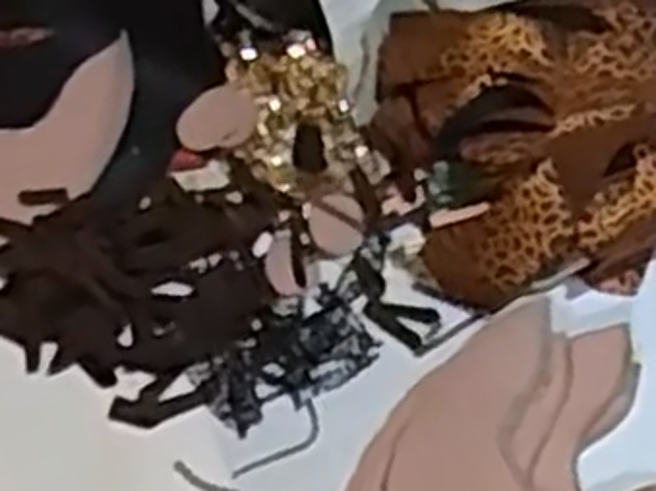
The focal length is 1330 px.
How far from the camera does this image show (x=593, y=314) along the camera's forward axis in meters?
0.76

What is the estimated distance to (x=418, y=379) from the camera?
2.415ft

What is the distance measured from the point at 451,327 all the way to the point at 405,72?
0.16 metres

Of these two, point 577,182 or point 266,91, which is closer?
point 577,182

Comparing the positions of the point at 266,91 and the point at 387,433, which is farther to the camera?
the point at 266,91

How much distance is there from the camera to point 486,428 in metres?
0.72

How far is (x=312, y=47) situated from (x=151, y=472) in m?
0.28

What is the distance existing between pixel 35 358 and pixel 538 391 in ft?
0.91

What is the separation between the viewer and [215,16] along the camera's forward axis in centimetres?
83.5

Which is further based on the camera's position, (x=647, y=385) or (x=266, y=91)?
(x=266, y=91)

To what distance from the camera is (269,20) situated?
83.5 cm

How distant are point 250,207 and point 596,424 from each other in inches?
9.50

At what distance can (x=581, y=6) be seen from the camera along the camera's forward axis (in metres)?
0.79

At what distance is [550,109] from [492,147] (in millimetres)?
45

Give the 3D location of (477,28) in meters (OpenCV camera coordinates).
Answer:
(0.089, -0.130, 0.784)

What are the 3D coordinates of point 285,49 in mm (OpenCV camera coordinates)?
(-26, -122, 820)

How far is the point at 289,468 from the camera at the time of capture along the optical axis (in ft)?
2.35

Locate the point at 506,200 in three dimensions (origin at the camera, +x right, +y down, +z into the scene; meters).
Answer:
(0.100, -0.026, 0.745)

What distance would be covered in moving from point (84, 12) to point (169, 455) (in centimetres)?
30.9

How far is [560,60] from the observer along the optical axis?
2.545 feet

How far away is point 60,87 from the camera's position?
833 mm
